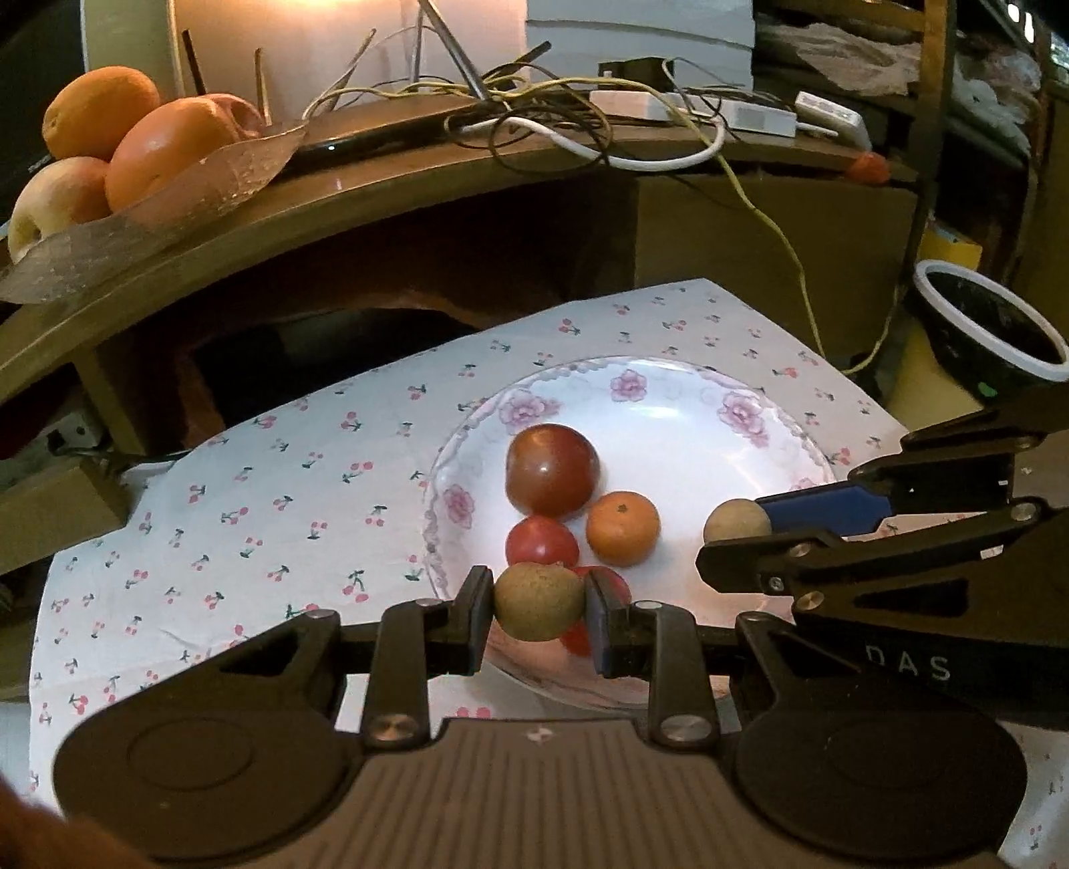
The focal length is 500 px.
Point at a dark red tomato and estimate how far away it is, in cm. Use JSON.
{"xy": [552, 472], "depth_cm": 20.3}
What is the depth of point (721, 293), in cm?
36.9
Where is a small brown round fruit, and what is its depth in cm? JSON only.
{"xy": [540, 600], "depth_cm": 13.9}
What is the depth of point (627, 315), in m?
0.34
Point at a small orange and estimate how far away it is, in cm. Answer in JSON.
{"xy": [623, 527], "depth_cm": 19.4}
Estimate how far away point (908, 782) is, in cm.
3.8
